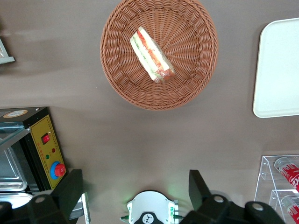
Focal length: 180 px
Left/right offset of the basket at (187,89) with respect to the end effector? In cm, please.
11.4 right
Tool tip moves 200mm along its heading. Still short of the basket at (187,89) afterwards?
yes
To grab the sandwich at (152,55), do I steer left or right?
right
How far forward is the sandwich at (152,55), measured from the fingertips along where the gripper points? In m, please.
0.273
